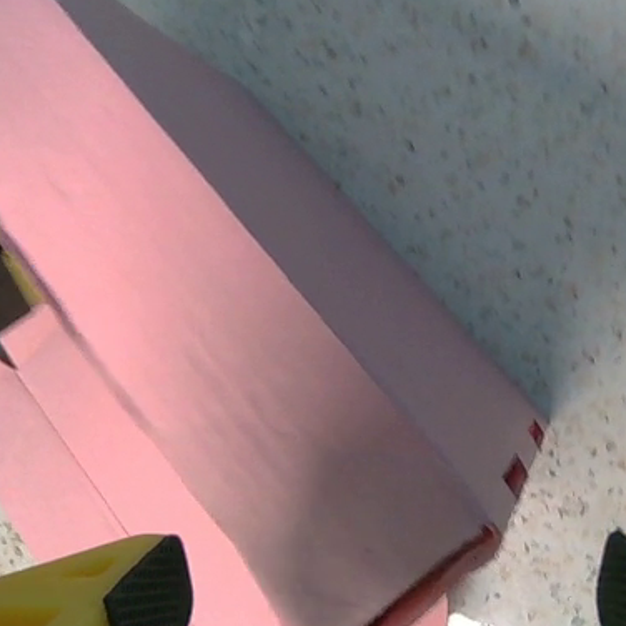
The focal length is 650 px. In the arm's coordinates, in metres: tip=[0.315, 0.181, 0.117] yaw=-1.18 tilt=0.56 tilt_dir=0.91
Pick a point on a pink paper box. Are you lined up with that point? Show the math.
Pink paper box: at (332, 418)
Spot straight below the gripper: (415, 541)
Offset right in the picture ≈ -0.014 m
Offset up in the picture ≈ 0.020 m
Picture right, in the arm's axes = (cos(yaw), sin(yaw)) = (cos(-1.18), sin(-1.18)) = (0.381, -0.925)
Picture up, in the arm's axes = (-sin(yaw), cos(yaw)) = (0.925, 0.381)
Move = offset right × picture right + offset up × picture up = -0.014 × (0.381, -0.925) + 0.020 × (0.925, 0.381) = (0.013, 0.021) m
Target = tip + move = (0.315, 0.181) + (0.013, 0.021) = (0.328, 0.202) m
Distance to move = √(0.013² + 0.021²) = 0.025 m
Lined up (within 0.02 m)? 0.025 ≥ 0.02, so no
